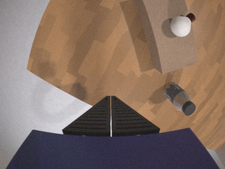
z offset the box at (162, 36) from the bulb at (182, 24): 1.7 inches
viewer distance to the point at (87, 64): 10.7 inches
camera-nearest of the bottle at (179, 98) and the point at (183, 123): the bottle at (179, 98)
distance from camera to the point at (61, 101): 43.8 inches
